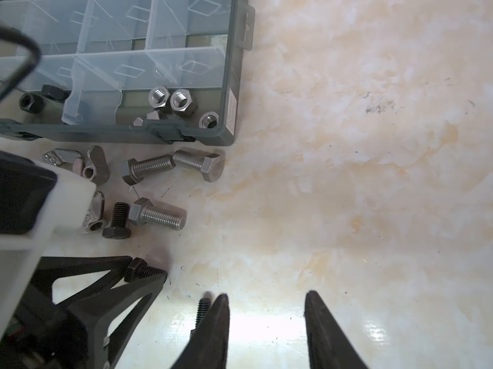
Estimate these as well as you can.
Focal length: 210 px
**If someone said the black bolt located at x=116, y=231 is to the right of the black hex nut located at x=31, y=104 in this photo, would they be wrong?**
No

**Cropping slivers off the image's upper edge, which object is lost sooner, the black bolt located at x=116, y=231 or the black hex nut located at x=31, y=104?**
The black hex nut

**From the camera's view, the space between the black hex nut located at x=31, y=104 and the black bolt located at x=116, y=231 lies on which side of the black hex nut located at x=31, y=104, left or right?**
Right

